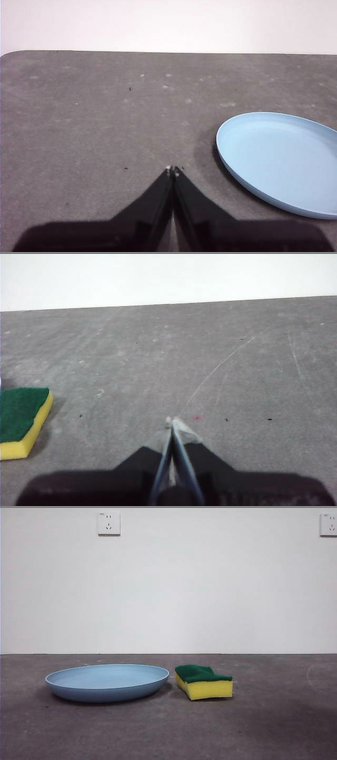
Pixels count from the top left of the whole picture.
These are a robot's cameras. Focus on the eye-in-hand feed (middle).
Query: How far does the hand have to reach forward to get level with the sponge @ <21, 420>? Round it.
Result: approximately 13 centimetres
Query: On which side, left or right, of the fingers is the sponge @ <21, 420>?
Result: left
